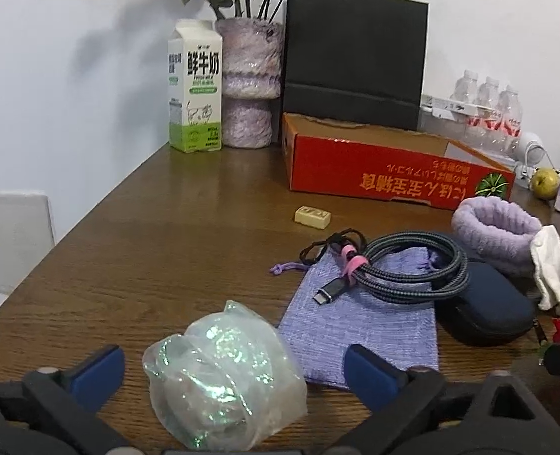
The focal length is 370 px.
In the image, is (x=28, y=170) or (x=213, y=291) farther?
(x=28, y=170)

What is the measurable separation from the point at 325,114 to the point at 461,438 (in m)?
0.632

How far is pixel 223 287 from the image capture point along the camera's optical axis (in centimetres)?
25.4

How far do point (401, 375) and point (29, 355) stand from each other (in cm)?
19.1

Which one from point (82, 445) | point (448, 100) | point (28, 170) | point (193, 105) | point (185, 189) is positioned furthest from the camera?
point (28, 170)

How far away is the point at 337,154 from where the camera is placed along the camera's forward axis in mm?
434

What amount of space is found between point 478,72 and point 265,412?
0.860 meters

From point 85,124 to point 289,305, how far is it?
0.726 metres

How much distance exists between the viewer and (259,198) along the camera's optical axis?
1.394 feet

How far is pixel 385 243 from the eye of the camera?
0.926 feet

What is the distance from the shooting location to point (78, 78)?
0.689 m

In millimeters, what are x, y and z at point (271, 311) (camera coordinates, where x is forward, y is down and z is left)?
(234, 54, 5)

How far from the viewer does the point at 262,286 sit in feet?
0.855

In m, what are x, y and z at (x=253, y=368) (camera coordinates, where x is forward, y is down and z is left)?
(0.124, 0.049, 0.009)

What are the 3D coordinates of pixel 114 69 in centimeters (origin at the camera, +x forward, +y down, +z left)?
(68.9, -34.8, 34.3)

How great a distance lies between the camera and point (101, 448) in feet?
0.176

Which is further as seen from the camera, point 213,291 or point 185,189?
point 185,189

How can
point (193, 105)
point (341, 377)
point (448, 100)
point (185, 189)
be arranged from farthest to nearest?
1. point (448, 100)
2. point (193, 105)
3. point (185, 189)
4. point (341, 377)

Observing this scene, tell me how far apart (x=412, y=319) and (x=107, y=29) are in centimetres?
78.6

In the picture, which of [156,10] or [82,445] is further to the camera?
[156,10]

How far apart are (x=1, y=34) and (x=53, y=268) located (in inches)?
31.12

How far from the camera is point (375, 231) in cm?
37.3

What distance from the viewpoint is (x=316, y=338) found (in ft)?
0.669
